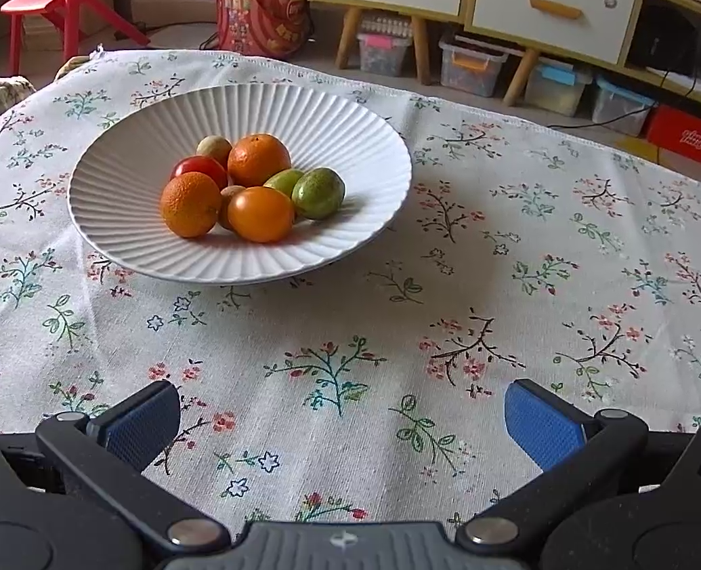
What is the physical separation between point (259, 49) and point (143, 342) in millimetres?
1191

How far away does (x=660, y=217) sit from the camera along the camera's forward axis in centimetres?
36.4

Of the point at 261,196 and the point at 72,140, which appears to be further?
the point at 72,140

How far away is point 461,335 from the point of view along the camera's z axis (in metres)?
0.26

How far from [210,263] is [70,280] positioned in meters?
0.10

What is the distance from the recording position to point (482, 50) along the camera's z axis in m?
1.12

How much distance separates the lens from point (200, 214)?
0.26 meters

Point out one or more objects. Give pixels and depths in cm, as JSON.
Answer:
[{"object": "white ribbed plate", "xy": [116, 207], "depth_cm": 27.4}, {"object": "floral tablecloth", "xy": [549, 280], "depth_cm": 29.9}, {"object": "small pale fruit", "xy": [213, 147], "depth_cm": 31.2}]

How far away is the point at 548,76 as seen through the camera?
110.3 centimetres

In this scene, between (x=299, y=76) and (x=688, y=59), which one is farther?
(x=688, y=59)

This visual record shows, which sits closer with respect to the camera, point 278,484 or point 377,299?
point 278,484

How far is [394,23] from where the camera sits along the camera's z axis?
1.13 m

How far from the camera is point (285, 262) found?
0.795 ft

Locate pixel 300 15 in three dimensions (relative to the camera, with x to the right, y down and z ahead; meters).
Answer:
(-0.133, -0.723, 1.214)

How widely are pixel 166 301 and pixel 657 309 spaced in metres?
0.30

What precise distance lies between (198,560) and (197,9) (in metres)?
1.74

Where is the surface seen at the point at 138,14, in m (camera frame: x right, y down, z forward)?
(-0.749, -0.950, 1.484)

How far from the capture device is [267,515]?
188mm
